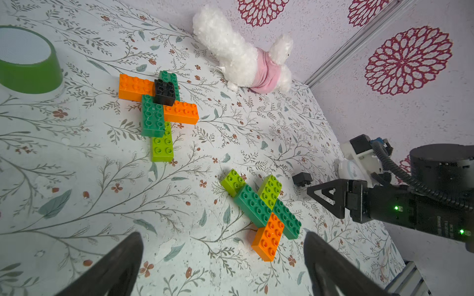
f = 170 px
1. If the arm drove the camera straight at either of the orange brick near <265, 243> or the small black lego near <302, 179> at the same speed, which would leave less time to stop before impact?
the orange brick
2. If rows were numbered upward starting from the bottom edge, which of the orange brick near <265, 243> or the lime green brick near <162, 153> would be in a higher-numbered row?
the lime green brick
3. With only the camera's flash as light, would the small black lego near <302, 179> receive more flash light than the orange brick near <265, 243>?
no
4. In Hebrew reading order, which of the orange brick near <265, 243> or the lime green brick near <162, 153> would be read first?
the orange brick
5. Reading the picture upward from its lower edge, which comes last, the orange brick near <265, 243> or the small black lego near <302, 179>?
the small black lego
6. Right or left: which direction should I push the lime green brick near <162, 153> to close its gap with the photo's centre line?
right
